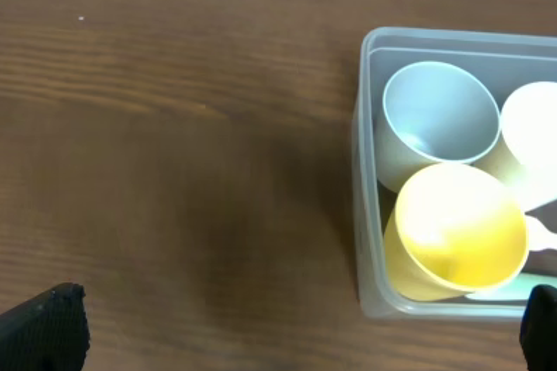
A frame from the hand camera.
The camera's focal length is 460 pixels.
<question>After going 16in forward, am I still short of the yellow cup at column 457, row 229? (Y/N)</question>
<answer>N</answer>
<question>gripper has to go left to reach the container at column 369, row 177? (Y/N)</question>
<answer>N</answer>
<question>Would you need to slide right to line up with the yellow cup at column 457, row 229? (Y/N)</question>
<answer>Y</answer>
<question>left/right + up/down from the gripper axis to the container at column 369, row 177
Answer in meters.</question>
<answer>right: 0.040m; down: 0.054m</answer>
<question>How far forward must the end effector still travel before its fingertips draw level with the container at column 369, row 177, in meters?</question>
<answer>0.150m</answer>
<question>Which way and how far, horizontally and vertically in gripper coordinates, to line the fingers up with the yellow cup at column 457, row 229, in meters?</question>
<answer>right: 0.106m; down: 0.109m</answer>
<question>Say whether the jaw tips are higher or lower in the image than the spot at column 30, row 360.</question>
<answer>higher</answer>
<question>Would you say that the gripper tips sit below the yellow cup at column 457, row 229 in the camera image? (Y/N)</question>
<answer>Y</answer>
